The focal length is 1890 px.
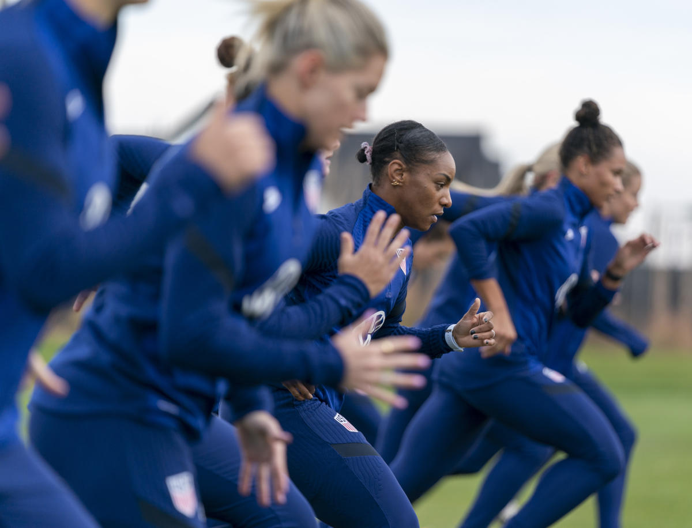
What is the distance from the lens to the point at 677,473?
16.3 meters

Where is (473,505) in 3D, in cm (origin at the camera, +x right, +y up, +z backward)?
(71, -135, -1055)

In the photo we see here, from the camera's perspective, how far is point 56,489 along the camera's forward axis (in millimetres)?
3879

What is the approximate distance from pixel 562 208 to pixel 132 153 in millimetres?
3543

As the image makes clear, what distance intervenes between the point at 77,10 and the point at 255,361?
81 cm

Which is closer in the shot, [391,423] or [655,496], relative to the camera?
[391,423]

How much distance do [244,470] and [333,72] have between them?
1.18 m

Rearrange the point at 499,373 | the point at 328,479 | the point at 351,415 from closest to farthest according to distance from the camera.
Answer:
the point at 328,479, the point at 499,373, the point at 351,415

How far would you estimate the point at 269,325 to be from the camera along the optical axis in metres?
4.79

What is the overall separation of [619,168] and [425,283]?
2876cm

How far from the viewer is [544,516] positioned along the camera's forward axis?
8.96m

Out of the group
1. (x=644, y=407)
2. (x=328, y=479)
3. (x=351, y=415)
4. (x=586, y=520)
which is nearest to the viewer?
(x=328, y=479)

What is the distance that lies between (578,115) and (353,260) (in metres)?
5.36

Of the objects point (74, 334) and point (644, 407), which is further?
point (644, 407)

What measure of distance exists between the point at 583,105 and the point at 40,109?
6787 mm

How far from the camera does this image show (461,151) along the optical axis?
5969 cm

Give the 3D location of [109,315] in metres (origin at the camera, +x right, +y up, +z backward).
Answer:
(-0.54, -0.12, -4.28)

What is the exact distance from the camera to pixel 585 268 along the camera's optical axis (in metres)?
10.2

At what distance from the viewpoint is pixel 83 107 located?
3.89m

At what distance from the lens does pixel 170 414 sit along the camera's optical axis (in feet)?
14.1

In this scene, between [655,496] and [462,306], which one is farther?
[655,496]

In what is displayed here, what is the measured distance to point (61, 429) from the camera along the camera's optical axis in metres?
4.21

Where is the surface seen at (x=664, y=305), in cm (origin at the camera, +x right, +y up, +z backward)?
(697, -90, -4131)
